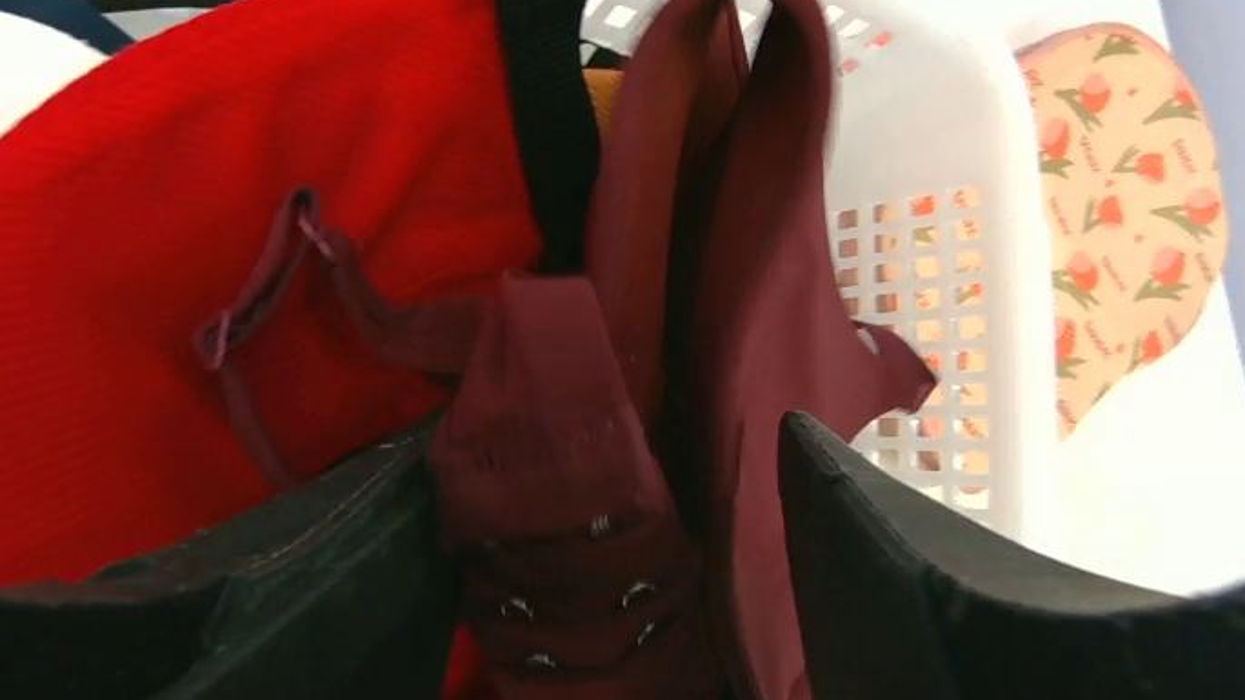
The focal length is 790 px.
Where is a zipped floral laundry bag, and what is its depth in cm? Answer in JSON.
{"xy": [1120, 162], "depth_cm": 42.4}
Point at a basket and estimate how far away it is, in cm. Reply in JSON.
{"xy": [958, 91], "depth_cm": 23.8}
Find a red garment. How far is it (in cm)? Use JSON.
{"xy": [102, 308], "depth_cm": 12.6}
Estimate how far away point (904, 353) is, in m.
0.23
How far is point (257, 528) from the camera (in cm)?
8.7
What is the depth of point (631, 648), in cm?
13.1
